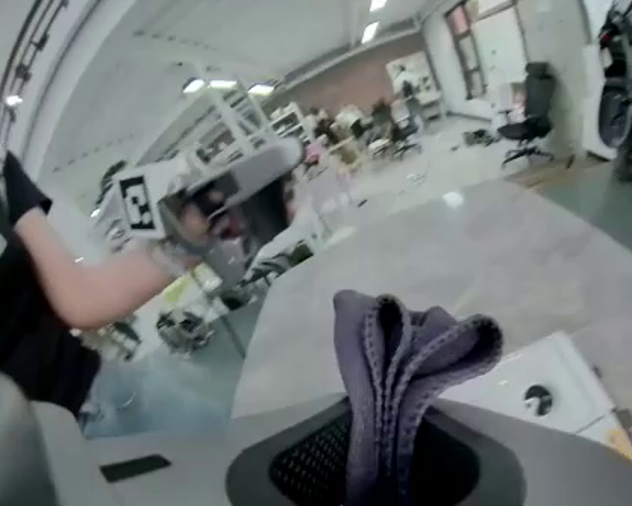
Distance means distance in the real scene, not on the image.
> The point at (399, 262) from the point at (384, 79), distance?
Close to 609 cm.
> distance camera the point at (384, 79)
I'd say 468 cm.
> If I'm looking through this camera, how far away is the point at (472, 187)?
The depth is 46 cm.
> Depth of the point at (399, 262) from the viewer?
Close to 40 cm.
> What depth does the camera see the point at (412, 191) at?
Roughly 272 cm from the viewpoint.
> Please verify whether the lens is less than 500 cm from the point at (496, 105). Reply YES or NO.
YES.
